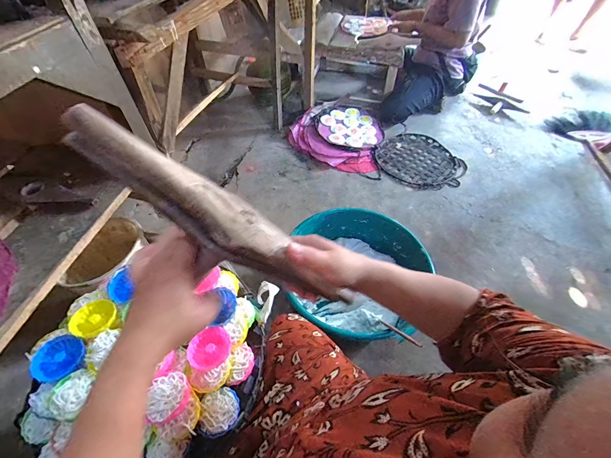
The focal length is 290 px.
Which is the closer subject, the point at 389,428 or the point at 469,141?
the point at 389,428

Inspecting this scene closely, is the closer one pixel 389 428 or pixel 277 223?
pixel 389 428

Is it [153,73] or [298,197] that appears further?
[298,197]

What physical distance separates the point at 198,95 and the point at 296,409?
1.50 m

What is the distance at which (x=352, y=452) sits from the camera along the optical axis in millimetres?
269

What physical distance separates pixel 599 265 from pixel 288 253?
127.2cm

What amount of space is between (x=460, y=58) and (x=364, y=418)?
1.68 m

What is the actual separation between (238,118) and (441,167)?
1.10 metres

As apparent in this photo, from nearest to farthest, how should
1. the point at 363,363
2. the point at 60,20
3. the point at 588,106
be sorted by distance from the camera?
1. the point at 60,20
2. the point at 363,363
3. the point at 588,106

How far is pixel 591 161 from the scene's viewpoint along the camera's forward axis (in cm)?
118.3

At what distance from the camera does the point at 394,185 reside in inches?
49.96

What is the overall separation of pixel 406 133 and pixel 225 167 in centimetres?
95.0

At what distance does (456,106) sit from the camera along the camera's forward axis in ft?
5.53

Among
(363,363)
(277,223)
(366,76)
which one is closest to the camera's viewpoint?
(363,363)

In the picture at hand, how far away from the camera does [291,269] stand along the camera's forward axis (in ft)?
0.98

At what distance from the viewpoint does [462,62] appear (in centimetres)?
143.5

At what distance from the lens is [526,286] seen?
3.123 ft

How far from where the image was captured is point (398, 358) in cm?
80.7

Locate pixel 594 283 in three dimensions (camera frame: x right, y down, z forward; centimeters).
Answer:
(96.1, 18.1, 95.2)

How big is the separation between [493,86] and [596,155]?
56.6cm

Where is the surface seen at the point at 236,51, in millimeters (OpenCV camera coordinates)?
(-353, -903, 1453)

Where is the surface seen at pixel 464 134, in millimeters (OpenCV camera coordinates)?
(845, -504, 1519)

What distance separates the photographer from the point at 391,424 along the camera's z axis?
0.925ft
